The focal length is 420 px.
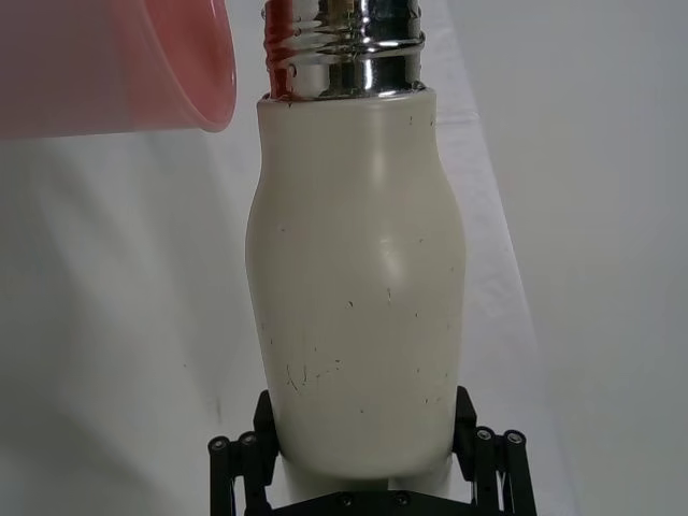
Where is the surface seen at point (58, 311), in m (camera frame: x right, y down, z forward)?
(-0.112, 0.018, 0.162)

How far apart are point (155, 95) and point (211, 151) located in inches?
10.34

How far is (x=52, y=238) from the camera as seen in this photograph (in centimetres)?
16.3

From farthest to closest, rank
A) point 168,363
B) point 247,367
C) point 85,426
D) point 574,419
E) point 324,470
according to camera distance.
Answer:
point 574,419, point 247,367, point 168,363, point 85,426, point 324,470

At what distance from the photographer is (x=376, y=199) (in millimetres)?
101

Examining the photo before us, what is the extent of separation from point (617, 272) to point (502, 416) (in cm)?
25.9

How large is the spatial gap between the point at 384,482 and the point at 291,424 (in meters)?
0.035

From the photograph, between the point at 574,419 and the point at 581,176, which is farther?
the point at 581,176

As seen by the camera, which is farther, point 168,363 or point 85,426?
point 168,363

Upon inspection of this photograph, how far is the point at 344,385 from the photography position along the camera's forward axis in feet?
0.398

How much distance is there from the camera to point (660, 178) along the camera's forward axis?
57.5 cm

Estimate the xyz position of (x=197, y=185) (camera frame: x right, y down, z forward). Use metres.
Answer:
(-0.110, -0.058, 0.309)

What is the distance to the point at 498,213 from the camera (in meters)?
0.577

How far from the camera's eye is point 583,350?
0.537 meters

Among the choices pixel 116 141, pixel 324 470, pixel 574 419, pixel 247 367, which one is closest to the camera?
pixel 324 470

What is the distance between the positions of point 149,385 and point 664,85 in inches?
28.79

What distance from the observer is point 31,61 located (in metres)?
0.091

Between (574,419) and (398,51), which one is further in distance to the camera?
(574,419)

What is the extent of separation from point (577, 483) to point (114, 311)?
1.747ft

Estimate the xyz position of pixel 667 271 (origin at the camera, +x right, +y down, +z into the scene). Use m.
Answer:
(0.425, 0.009, 0.558)

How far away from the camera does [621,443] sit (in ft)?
1.691

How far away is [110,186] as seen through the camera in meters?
0.205

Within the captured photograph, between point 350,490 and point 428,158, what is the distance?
106 mm
